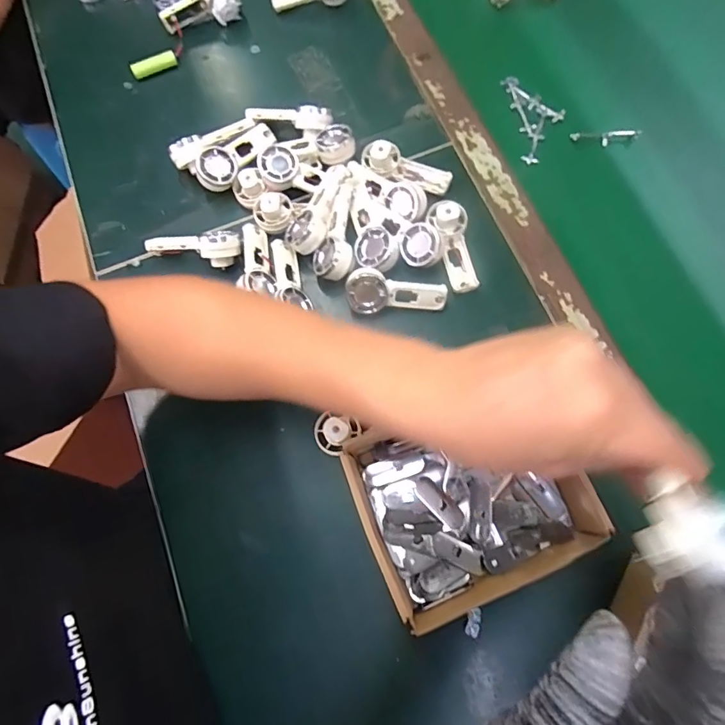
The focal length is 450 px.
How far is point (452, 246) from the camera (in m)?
0.43
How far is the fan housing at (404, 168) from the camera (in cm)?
46.4
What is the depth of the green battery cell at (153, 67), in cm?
52.2
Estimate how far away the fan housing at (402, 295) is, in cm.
42.1
